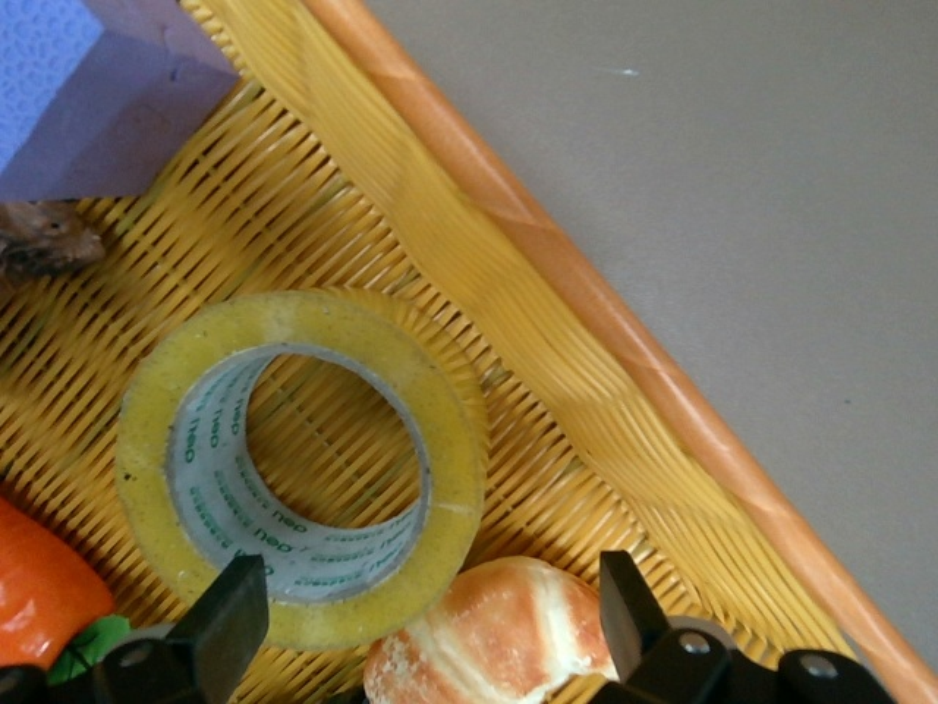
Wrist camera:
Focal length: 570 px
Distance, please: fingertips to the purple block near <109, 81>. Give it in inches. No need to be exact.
6 inches.
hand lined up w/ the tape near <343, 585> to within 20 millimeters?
no
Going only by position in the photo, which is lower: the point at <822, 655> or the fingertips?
In the photo, the point at <822, 655> appears lower than the fingertips.
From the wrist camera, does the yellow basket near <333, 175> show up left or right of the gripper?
Going by the photo, left.
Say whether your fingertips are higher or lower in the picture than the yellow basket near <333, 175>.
The fingertips are lower in the picture.
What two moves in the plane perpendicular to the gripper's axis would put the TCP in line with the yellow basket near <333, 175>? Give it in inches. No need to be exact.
You'd move 1 inch left and 5 inches up.
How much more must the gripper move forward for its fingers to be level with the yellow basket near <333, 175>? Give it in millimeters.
The yellow basket near <333, 175> is 48 millimeters ahead.
